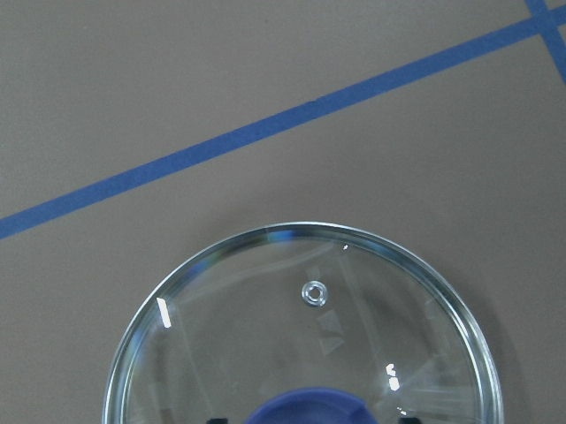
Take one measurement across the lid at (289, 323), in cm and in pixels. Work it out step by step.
Actual span ≈ 16.8 cm
Opposite edges: (131, 323), (476, 323)
Span in the image = 476 - 131 = 345 px
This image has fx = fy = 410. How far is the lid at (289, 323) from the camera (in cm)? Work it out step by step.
Depth = focal length * actual span / span in the image = 410 * 16.8 / 345 = 20.0 cm
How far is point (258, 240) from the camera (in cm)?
20.8
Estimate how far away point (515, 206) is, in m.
0.214
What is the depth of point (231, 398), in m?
0.203
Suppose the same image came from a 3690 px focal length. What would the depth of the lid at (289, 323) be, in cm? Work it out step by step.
Depth = focal length * actual span / span in the image = 3690 * 16.8 / 345 = 179.7 cm
